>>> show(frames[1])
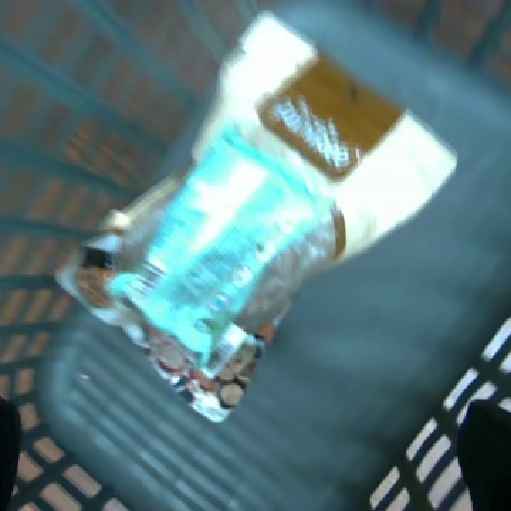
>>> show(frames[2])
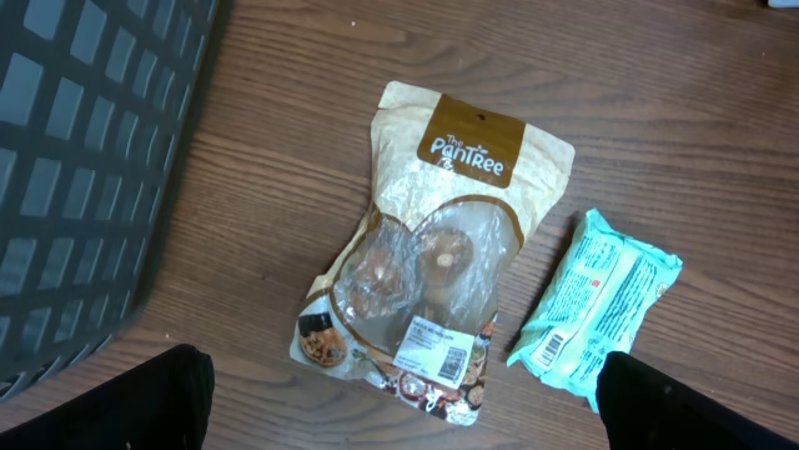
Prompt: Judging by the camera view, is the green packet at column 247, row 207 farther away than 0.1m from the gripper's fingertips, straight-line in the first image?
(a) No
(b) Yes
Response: (b)

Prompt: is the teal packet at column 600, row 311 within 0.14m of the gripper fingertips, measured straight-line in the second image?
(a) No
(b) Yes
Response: (a)

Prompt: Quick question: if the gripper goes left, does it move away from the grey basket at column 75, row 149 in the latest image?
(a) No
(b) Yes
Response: (a)

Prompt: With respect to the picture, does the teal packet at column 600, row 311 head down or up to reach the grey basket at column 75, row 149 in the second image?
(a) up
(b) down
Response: (a)

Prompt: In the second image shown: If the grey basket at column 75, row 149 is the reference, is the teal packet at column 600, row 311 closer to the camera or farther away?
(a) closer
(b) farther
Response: (b)

